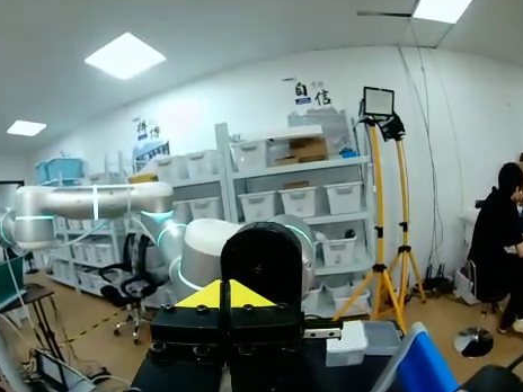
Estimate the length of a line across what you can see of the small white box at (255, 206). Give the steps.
True size ≈ 25.0 cm
Edges: (243, 208), (274, 204)
Size in the image = √((274 − 243)² + (208 − 204)²) = 31 px
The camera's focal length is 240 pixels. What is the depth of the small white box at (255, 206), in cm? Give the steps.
Depth = focal length × true size ÷ size in the image = 240 × 25.0 ÷ 31 = 193.5 cm
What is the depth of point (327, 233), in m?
2.037
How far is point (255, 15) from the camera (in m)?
1.552
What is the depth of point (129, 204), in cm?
64.8
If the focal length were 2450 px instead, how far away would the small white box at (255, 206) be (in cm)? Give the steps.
Depth = focal length × true size ÷ size in the image = 2450 × 25.0 ÷ 31 = 1975.8 cm
